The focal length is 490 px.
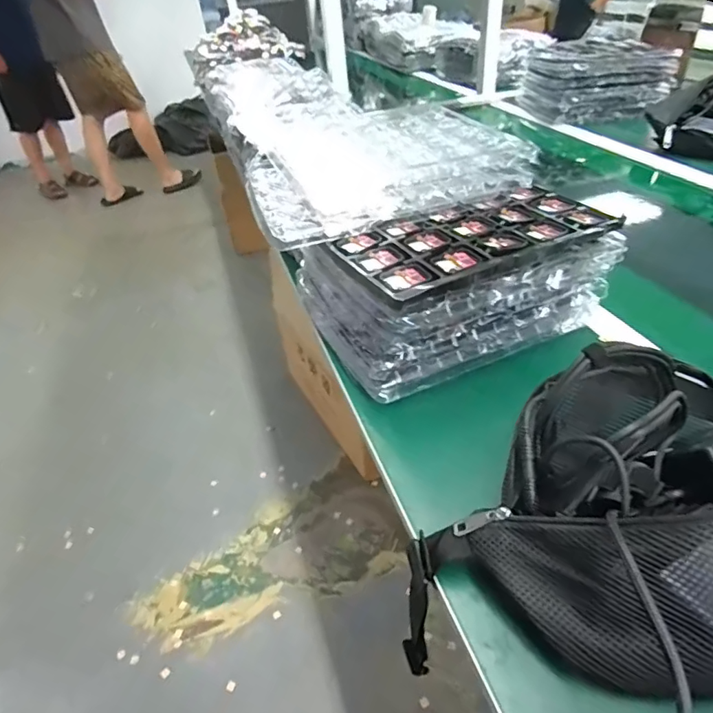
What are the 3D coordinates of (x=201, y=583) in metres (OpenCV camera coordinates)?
(-0.355, 0.522, 1.124)

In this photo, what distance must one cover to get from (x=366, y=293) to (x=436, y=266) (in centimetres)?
7.4

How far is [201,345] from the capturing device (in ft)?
6.094

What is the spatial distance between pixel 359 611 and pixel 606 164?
1.258m

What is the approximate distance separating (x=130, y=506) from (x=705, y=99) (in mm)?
1590

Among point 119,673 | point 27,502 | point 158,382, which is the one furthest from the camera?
point 158,382

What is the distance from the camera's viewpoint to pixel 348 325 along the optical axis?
0.538 m

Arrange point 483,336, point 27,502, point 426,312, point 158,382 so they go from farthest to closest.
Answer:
point 158,382
point 27,502
point 483,336
point 426,312

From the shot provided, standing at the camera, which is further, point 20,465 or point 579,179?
point 20,465

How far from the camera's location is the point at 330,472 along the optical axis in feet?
4.467

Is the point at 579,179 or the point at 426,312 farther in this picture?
the point at 579,179

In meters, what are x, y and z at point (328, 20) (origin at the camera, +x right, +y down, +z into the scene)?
(-0.066, -0.814, 1.211)

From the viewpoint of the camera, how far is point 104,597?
43.96 inches

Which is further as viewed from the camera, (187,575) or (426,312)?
(187,575)

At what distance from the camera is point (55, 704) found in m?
0.955

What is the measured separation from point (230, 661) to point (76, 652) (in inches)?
12.96

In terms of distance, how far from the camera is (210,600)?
109.6cm

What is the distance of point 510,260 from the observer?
1.531ft

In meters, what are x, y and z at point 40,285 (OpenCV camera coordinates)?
(-1.279, -0.286, 2.036)

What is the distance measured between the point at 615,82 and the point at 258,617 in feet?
4.796

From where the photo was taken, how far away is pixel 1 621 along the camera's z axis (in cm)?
109.4

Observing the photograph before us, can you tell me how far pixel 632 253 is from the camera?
2.080 metres

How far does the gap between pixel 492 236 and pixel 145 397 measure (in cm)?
151.4
